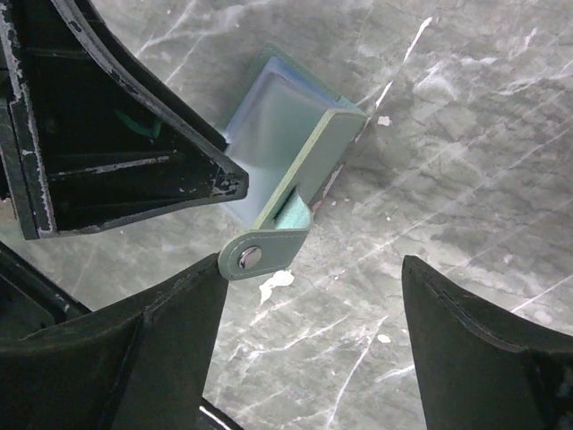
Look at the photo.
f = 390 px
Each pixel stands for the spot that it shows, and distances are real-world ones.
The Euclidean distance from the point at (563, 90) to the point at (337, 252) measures 160 mm.
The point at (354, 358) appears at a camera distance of 266 mm.
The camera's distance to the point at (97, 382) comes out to 70 mm.
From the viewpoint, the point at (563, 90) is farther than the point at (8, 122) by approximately 68 mm.
